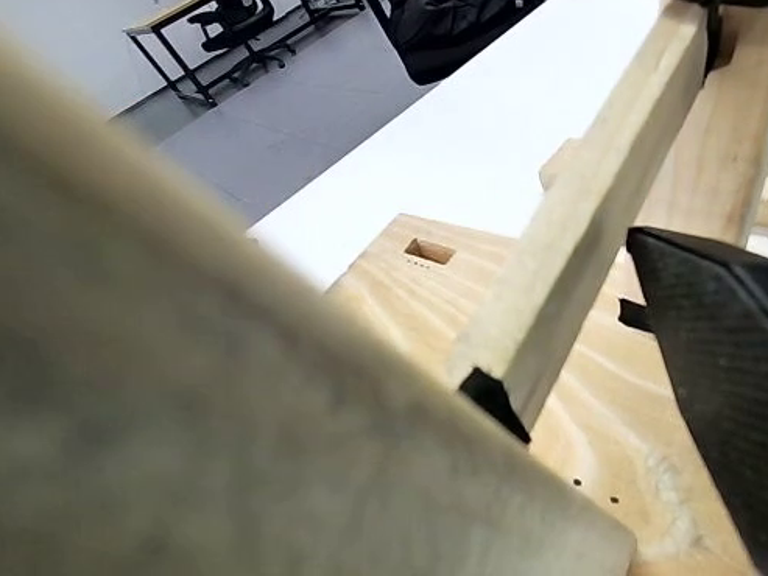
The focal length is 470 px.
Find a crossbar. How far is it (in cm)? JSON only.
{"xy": [600, 218], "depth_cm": 8.2}
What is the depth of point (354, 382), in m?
0.048
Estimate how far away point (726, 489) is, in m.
0.061
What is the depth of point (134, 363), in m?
0.036
